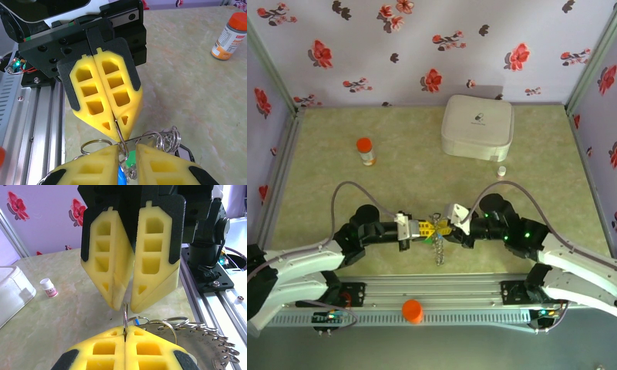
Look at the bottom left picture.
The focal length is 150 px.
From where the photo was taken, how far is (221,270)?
345 millimetres

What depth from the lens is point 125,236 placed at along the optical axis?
114mm

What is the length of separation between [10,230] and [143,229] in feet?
2.79

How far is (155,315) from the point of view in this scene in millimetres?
297

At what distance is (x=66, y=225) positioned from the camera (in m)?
0.69

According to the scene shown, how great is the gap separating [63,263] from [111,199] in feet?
1.77

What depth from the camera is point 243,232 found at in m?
0.48

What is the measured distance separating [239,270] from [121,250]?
1.199 ft

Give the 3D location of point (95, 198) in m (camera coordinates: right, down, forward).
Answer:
(-0.021, -0.060, 0.114)

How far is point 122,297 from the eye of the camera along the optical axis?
11.1 centimetres

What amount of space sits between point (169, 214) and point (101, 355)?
0.263 ft

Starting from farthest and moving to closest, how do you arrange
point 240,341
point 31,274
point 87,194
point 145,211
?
point 31,274 → point 240,341 → point 87,194 → point 145,211

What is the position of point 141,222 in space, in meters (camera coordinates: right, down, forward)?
(0.011, -0.033, 0.091)

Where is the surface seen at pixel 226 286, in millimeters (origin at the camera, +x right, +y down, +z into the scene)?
(209, 19, 304)

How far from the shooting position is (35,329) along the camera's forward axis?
1.097 ft

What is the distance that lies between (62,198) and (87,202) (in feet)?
2.03

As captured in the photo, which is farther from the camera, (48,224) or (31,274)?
(48,224)

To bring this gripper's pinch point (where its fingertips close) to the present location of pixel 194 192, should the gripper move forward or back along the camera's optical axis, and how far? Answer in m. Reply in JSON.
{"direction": "forward", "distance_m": 0.018}

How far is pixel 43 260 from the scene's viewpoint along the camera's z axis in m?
0.67

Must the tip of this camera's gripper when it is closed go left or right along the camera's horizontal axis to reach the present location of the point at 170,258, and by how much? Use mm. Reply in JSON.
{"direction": "right", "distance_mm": 25}

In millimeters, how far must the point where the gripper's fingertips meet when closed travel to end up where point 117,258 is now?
42

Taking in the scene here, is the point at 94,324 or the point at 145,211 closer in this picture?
the point at 145,211

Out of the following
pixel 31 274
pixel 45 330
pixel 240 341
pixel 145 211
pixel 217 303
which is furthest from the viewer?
pixel 31 274

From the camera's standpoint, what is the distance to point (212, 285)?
31.6cm

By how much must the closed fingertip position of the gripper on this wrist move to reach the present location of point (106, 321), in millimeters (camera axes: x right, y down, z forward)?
(-36, 61, 215)

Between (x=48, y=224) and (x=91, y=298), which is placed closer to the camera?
(x=91, y=298)

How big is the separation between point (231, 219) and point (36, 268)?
806mm
